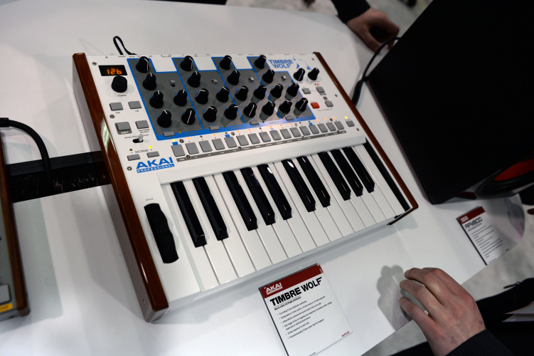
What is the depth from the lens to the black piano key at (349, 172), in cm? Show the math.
Opposite edges: (334, 149), (361, 194)
Real span across the view ≈ 8.1 cm
Apparent span = √((361 − 334)² + (194 − 149)²) = 52 px
Focal length ≈ 360 px
Depth = focal length × real span / apparent span = 360 × 8.1 / 52 = 56.1 cm
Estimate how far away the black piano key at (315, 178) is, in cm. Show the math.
Opposite edges: (301, 156), (329, 205)
Real span across the view ≈ 8.1 cm
Apparent span = √((329 − 301)² + (205 − 156)²) = 56 px
Depth = focal length × real span / apparent span = 360 × 8.1 / 56 = 52.1 cm
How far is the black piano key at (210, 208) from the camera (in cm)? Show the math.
Opposite edges: (197, 177), (224, 238)
Real span across the view ≈ 7.9 cm
Apparent span = √((224 − 197)² + (238 − 177)²) = 67 px
Depth = focal length × real span / apparent span = 360 × 7.9 / 67 = 42.4 cm
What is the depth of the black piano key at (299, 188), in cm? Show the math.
Opposite edges: (285, 160), (314, 211)
Real span across the view ≈ 8.1 cm
Apparent span = √((314 − 285)² + (211 − 160)²) = 59 px
Depth = focal length × real span / apparent span = 360 × 8.1 / 59 = 49.4 cm
